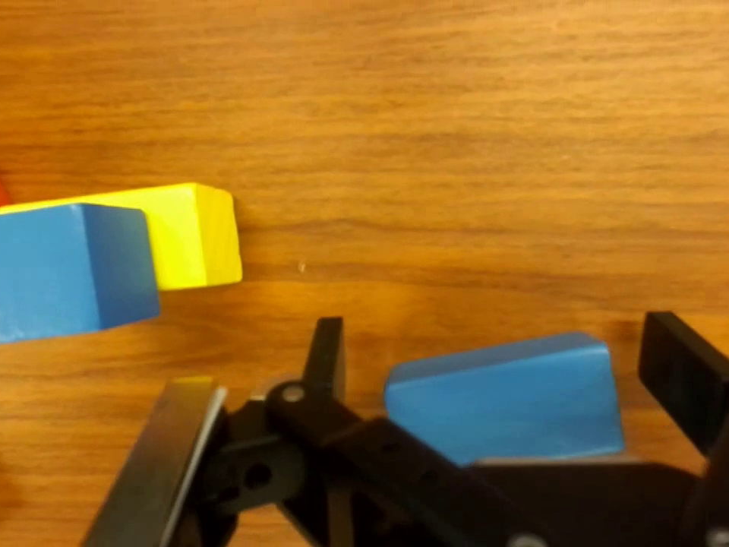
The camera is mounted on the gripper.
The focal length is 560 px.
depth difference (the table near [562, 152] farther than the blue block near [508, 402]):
1.1 inches
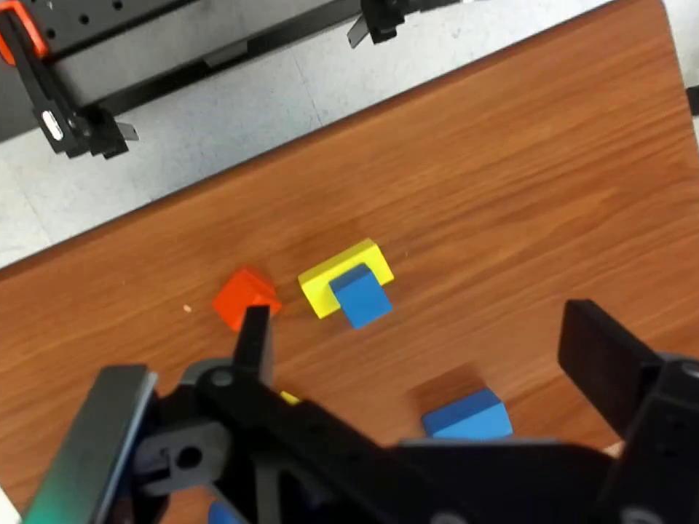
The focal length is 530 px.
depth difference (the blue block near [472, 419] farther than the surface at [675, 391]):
12.4 inches
